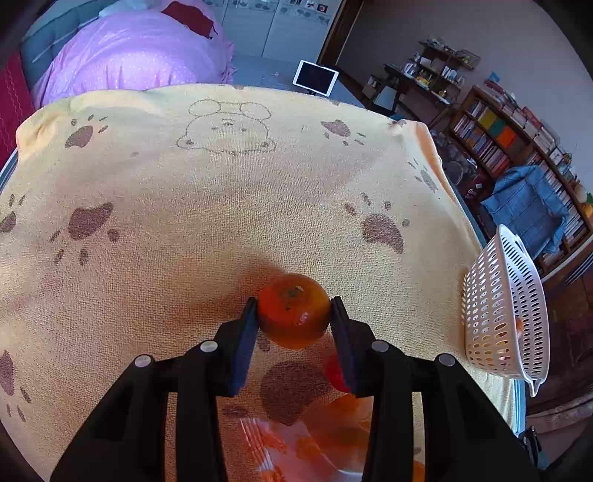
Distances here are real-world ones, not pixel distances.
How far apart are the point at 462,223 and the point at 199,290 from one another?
0.339 metres

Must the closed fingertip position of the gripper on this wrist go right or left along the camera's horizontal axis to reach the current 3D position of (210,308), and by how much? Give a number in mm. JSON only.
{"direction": "left", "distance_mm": 48}

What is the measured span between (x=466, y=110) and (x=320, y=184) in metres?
2.371

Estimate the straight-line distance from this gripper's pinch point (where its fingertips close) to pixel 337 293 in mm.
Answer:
38

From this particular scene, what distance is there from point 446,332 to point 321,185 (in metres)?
0.180

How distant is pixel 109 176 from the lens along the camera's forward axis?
14.0cm

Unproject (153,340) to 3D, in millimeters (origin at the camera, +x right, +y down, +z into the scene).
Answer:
(-79, 54, 102)

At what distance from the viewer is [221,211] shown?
155mm

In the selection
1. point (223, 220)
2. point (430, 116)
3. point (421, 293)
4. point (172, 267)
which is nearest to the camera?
point (172, 267)

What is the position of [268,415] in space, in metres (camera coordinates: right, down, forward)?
(-0.015, 0.097, 0.103)

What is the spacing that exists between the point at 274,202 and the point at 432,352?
0.598 feet

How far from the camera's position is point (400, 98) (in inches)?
96.81

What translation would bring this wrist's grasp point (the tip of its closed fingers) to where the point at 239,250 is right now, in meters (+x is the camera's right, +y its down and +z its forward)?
(-0.035, -0.031, 0.014)

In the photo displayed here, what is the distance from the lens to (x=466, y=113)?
1427 millimetres

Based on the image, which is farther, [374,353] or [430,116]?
[430,116]

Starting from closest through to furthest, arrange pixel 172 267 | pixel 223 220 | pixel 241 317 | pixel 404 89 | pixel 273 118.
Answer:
pixel 241 317
pixel 172 267
pixel 223 220
pixel 273 118
pixel 404 89

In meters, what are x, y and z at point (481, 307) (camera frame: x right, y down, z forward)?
(0.171, 0.058, 0.151)

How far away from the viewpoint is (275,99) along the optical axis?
258 millimetres

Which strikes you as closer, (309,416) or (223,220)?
(309,416)

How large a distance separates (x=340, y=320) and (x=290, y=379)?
55 mm

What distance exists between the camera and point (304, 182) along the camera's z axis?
19.5 cm

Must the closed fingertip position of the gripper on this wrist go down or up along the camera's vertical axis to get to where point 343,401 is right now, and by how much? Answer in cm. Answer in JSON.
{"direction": "down", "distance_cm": 5.0}

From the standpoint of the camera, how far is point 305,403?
11.2 cm

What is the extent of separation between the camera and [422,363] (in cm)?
6.9

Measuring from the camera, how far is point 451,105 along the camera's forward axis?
60.83 inches

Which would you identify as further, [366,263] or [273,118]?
[273,118]

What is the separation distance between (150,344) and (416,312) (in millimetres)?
193
